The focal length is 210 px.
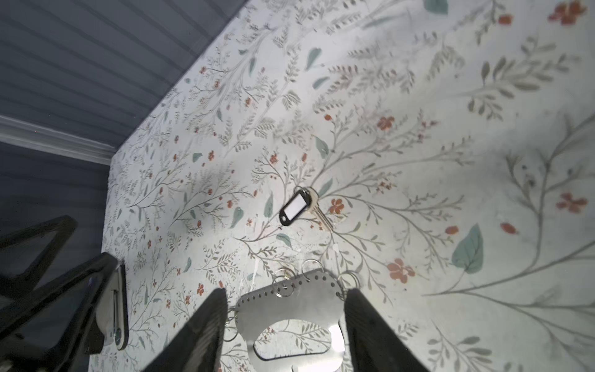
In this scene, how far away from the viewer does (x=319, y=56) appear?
26.5 cm

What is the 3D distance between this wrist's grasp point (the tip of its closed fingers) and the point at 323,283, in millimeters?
126

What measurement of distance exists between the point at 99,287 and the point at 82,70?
55.7 centimetres

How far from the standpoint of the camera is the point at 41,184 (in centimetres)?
58.2

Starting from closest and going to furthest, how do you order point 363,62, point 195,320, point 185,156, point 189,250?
1. point 195,320
2. point 363,62
3. point 189,250
4. point 185,156

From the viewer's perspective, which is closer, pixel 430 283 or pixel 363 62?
pixel 430 283

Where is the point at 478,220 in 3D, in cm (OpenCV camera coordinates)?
(14.1, 2.7, 15.3)

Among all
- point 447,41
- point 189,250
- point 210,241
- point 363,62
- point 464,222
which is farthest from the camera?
point 189,250

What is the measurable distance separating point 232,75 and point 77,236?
643mm

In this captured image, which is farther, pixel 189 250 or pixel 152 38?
pixel 152 38

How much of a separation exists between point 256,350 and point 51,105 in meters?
0.744

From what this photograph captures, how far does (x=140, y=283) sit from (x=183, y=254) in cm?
15.6

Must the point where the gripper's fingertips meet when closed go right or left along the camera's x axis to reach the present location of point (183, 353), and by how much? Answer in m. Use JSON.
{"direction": "left", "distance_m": 0.028}

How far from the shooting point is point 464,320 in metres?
0.148

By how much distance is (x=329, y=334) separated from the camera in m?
0.197

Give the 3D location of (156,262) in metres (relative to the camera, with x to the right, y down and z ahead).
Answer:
(-0.252, 0.148, 0.405)

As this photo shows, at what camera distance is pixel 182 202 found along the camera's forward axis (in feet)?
1.284

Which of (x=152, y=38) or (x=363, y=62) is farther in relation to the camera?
(x=152, y=38)

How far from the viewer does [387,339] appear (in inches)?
2.57

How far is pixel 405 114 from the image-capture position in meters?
0.195

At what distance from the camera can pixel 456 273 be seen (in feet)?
0.507

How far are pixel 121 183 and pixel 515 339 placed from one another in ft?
2.526

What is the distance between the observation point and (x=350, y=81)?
234 mm

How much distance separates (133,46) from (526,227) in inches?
26.01

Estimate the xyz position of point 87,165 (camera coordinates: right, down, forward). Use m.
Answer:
(-0.651, -0.047, 0.681)

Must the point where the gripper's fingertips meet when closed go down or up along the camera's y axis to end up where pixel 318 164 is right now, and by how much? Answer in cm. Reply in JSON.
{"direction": "up", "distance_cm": 6.8}

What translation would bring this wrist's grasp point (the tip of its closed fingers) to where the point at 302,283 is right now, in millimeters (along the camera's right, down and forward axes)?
(18, 50, 125)
